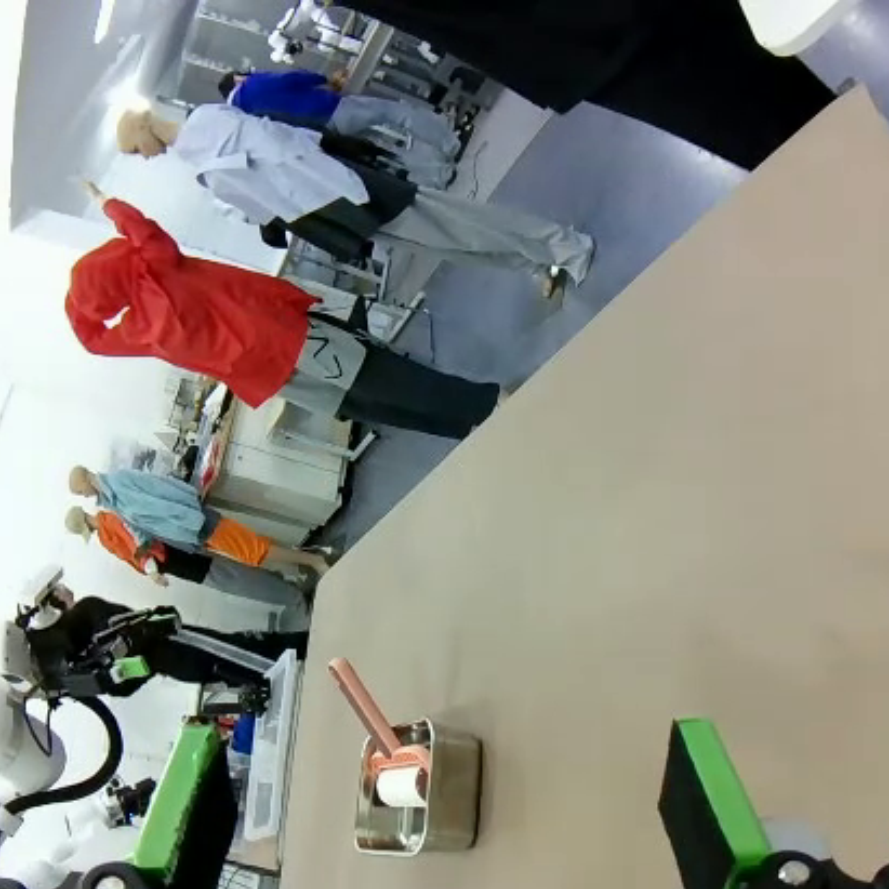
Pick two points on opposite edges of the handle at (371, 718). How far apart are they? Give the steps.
Real size ≈ 10.7 cm
Endpoints: (335, 658), (392, 753)
Size in pixels = √((392 - 335)² + (753 - 658)²) = 111 px
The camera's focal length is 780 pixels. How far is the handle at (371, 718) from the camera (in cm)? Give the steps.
Depth = focal length · real size / size in pixels = 780 · 10.7 / 111 = 75.2 cm
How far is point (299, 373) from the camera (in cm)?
248.2
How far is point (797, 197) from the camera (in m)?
0.483
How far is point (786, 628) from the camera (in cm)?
41.9
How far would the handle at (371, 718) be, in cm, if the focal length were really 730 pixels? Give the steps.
Depth = focal length · real size / size in pixels = 730 · 10.7 / 111 = 70.4 cm
